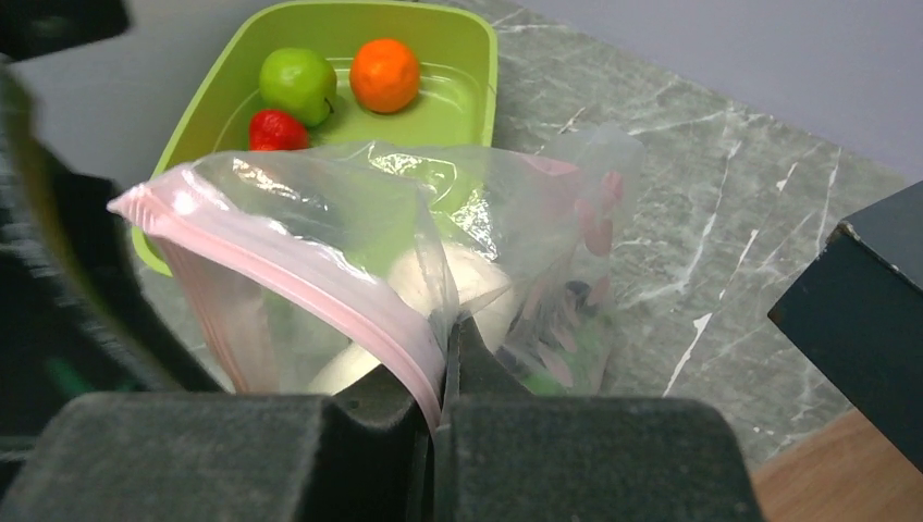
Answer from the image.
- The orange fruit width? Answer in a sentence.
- Edge to edge, the orange fruit spans 7.5 centimetres.
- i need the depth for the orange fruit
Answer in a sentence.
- The z-distance from the camera to the orange fruit is 50.0 centimetres.
